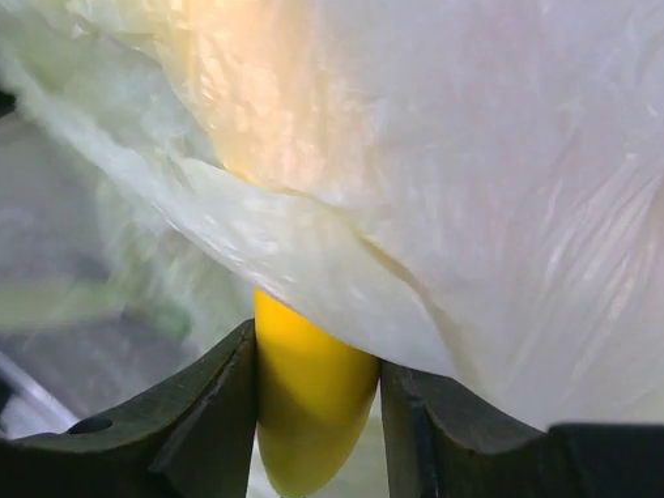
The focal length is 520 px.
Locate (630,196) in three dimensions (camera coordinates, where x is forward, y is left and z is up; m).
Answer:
(0.282, -0.166, 0.029)

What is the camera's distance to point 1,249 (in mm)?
364

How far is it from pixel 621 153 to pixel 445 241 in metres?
0.112

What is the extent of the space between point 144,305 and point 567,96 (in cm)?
29.0

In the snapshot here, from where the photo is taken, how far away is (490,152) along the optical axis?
0.284m

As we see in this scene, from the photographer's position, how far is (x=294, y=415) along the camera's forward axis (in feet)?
0.423

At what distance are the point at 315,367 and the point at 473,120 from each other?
204mm

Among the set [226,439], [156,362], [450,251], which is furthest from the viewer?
[156,362]

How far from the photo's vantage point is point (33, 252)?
0.359 metres

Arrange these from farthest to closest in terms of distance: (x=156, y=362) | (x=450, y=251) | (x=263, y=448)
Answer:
1. (x=156, y=362)
2. (x=450, y=251)
3. (x=263, y=448)

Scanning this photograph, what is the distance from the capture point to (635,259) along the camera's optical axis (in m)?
0.283

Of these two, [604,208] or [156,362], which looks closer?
[604,208]

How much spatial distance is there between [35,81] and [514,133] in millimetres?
237

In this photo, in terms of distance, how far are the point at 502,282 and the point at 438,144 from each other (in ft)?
0.277

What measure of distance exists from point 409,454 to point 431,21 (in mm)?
256

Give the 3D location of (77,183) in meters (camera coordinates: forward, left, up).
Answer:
(0.350, 0.172, 0.044)

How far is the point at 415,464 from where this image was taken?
71 millimetres

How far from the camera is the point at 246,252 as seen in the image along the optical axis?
0.427 feet

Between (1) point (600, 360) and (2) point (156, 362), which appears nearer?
(1) point (600, 360)

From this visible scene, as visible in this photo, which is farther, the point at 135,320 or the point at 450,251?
the point at 135,320

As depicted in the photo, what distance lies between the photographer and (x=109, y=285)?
1.135ft

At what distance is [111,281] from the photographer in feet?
1.134

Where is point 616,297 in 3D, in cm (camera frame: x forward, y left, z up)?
(28.6, -16.1, -2.7)
